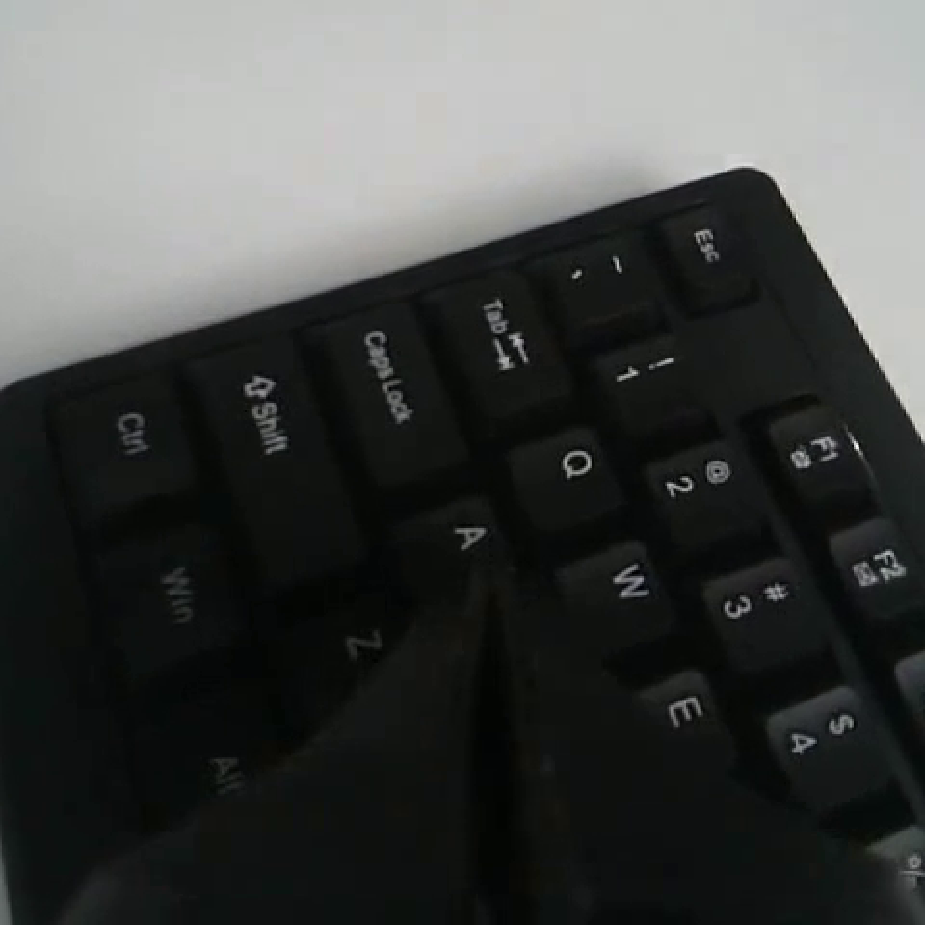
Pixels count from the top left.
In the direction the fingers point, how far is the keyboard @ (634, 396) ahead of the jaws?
About 1.5 inches
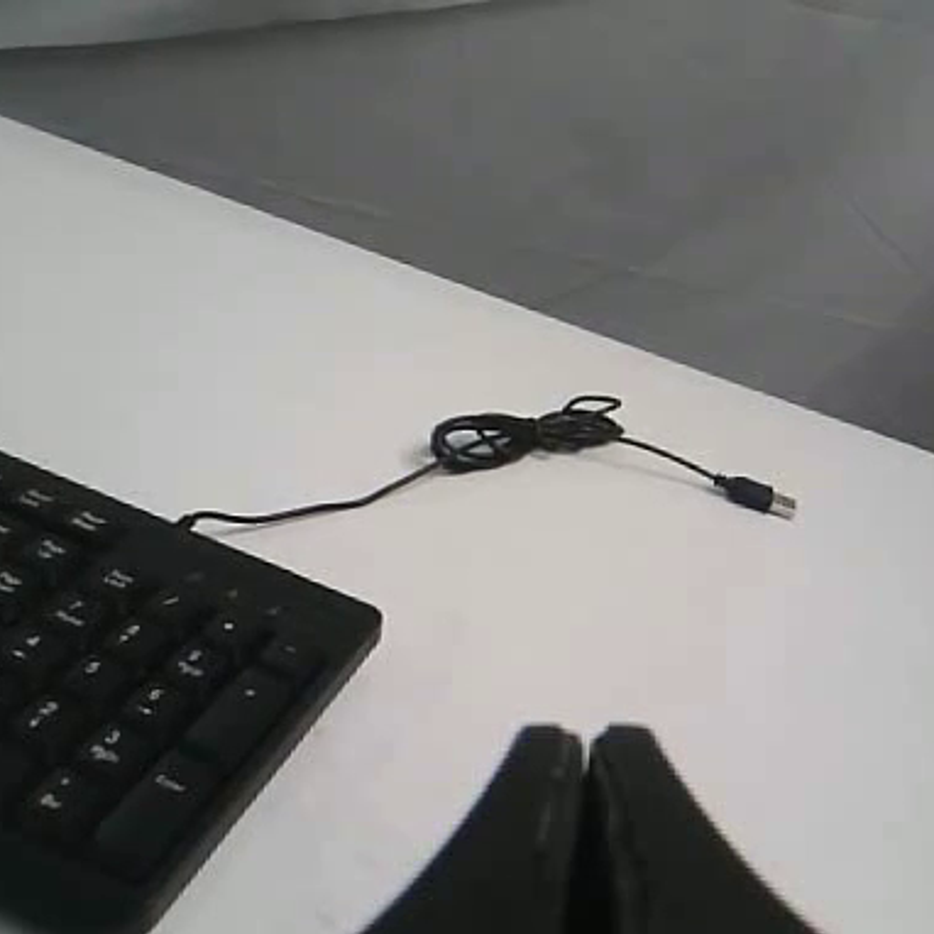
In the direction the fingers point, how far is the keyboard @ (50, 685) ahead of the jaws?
About 7.7 inches
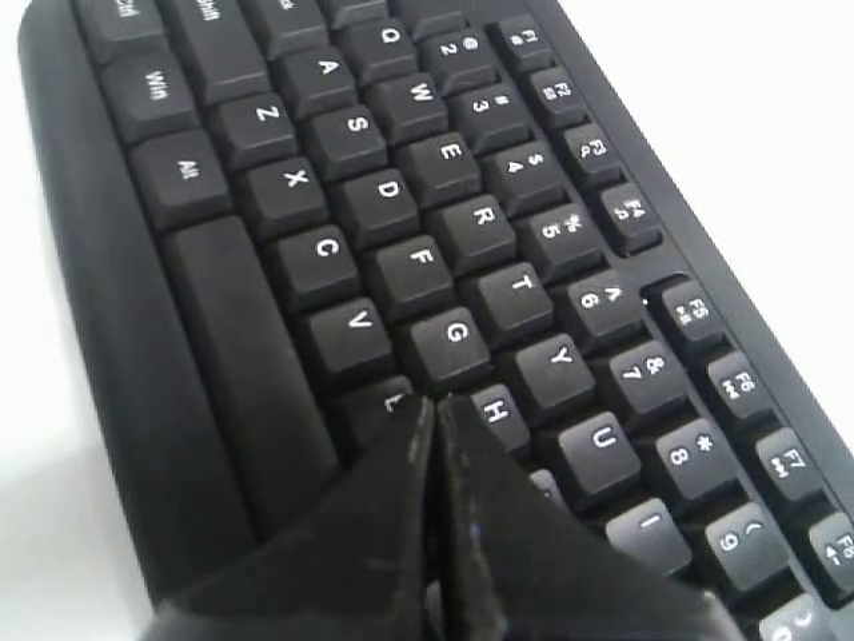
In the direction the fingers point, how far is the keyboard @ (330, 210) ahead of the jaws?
About 1.9 inches
